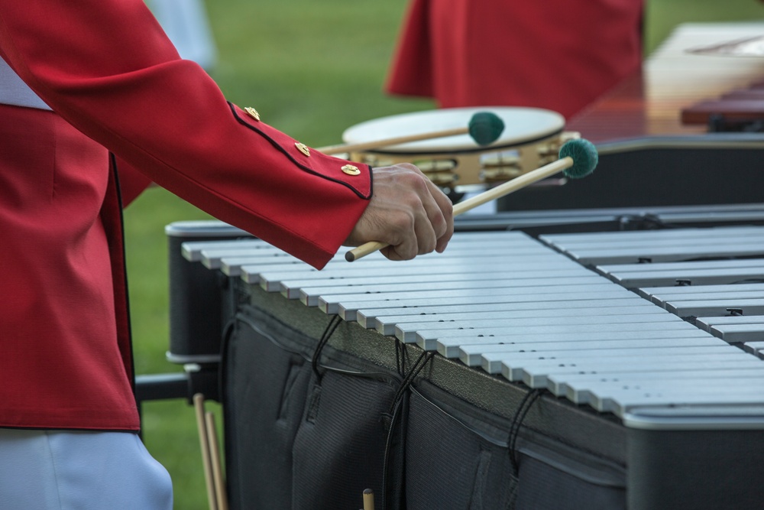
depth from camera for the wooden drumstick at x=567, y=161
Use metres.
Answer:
1.79
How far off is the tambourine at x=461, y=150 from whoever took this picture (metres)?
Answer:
2.06
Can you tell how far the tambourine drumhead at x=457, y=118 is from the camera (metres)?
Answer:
2.23
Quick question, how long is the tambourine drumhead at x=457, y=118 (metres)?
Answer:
0.27
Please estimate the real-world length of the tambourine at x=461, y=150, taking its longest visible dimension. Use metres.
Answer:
0.27
